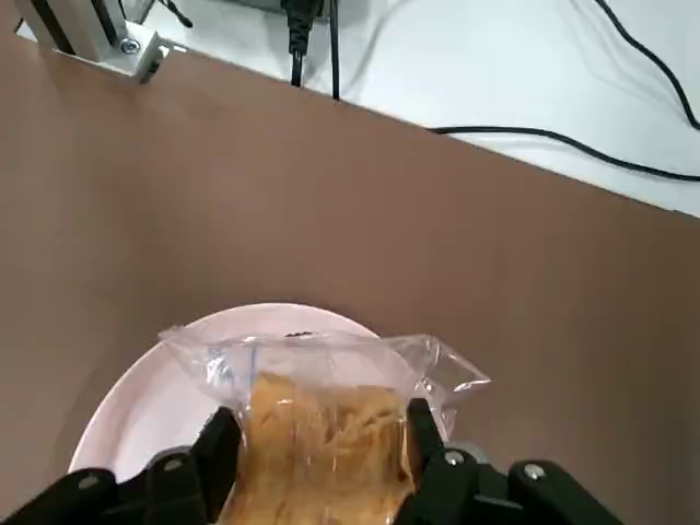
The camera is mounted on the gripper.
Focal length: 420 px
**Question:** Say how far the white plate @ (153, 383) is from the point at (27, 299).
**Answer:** 8.2 cm

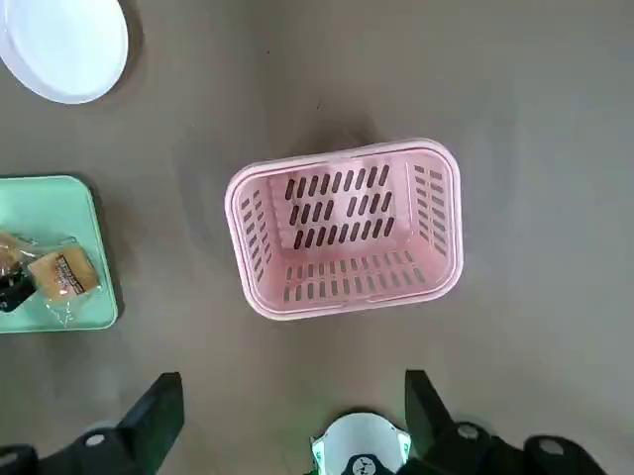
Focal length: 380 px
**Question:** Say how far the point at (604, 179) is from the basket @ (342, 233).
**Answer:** 41.1 cm

